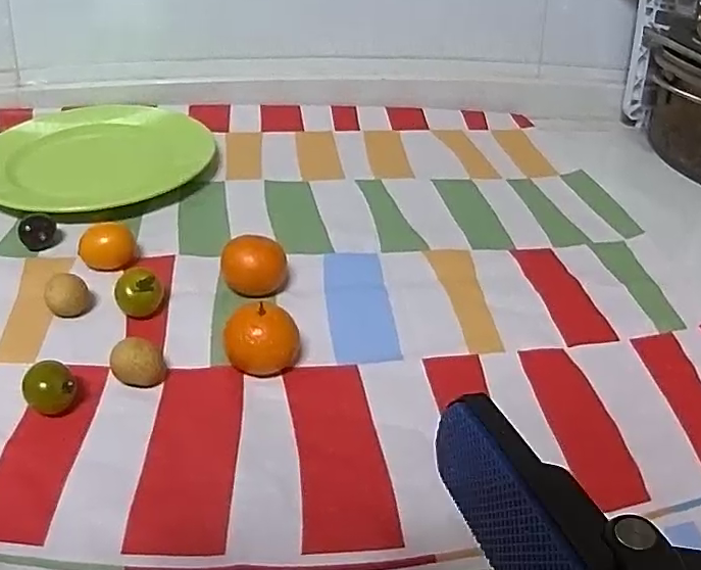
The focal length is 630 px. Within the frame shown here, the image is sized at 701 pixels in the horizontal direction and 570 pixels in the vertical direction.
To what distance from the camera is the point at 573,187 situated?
550 mm

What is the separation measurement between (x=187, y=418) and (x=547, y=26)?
595 mm

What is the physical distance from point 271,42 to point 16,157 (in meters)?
0.28

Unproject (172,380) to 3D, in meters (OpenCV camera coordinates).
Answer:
(-0.092, 0.052, 0.322)

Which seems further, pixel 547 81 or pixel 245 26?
pixel 547 81

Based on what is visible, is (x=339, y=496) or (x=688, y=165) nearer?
(x=339, y=496)

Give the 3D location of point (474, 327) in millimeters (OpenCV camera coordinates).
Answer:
(77, 27, 383)

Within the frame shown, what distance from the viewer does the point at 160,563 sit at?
0.23 meters

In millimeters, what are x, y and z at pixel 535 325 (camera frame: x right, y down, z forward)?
(119, 27, 389)

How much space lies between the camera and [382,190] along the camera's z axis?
0.52 metres

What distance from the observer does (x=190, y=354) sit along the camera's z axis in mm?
340

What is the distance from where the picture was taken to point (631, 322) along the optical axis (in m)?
0.40

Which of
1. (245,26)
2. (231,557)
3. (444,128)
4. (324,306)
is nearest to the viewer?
(231,557)

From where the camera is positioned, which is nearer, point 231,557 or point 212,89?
point 231,557

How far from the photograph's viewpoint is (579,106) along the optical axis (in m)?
0.71

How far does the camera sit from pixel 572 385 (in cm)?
34.6

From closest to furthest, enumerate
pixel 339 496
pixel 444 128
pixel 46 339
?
pixel 339 496, pixel 46 339, pixel 444 128

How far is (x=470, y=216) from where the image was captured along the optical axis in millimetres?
496

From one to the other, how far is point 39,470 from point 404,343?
21.0 cm

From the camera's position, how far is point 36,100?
576 mm

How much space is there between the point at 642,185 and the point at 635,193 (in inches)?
1.30

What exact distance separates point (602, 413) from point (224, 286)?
9.59 inches

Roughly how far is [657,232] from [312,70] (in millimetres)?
380
